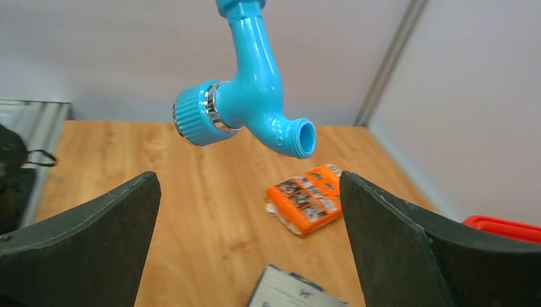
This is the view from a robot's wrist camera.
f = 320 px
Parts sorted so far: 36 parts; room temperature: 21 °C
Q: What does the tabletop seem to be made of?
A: It seems to be made of wood.
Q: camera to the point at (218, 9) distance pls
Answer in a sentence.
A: From the viewpoint of this photo, the point at (218, 9) is 17.0 cm away.
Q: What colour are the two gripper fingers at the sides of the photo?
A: Black
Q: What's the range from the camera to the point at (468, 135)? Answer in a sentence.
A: The distance from the camera to the point at (468, 135) is 64.0 cm.
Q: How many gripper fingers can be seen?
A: Two
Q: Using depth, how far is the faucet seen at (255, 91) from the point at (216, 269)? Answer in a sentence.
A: The point at (216, 269) lies at a distance from the faucet seen at (255, 91) of about 35.0 cm.
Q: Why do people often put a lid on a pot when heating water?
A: A lid keeps the heat in, so the water boils sooner.
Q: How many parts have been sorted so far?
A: So far, 36 parts have been sorted.
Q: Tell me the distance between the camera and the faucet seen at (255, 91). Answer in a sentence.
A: The camera is separated from the faucet seen at (255, 91) by 16.3 cm.
